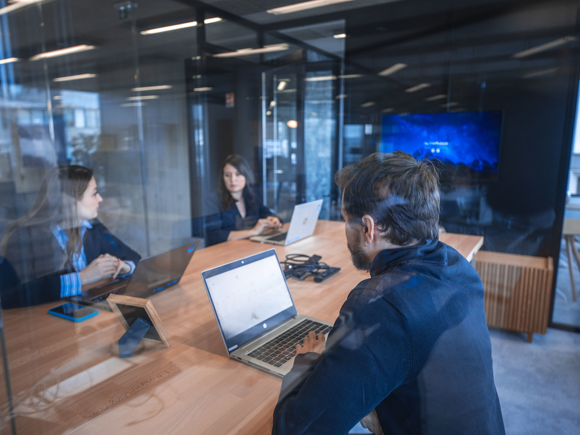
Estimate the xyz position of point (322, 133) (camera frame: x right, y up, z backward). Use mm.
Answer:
(354, 921, -4384)

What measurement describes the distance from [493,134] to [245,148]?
7.61 feet

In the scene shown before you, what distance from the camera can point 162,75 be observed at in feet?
11.6

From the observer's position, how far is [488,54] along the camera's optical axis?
3.22 m

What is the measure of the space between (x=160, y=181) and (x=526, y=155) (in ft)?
10.2

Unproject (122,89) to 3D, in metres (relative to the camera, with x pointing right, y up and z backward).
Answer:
(-1.37, 1.05, -3.28)

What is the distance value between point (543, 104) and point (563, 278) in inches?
53.4

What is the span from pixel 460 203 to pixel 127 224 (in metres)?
2.87

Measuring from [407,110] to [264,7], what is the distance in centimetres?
161

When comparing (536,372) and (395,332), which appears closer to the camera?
(395,332)

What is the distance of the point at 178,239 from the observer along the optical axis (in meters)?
3.92

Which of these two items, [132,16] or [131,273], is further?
[132,16]

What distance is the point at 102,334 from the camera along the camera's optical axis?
1.30m

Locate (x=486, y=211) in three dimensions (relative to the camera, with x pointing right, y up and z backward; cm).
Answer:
(164, 5, -335)

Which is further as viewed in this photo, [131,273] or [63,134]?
[63,134]

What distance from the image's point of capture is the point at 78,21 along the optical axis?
9.68 feet

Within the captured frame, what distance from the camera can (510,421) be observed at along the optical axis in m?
2.14

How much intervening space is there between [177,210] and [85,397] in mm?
3009

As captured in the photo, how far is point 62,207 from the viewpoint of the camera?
77.1 inches

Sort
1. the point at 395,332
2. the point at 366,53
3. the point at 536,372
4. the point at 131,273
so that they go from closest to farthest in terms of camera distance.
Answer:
the point at 395,332 → the point at 131,273 → the point at 536,372 → the point at 366,53

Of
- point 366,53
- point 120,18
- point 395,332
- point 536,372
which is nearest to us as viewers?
point 395,332

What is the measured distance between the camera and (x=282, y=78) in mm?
4273

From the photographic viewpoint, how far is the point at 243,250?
242 centimetres
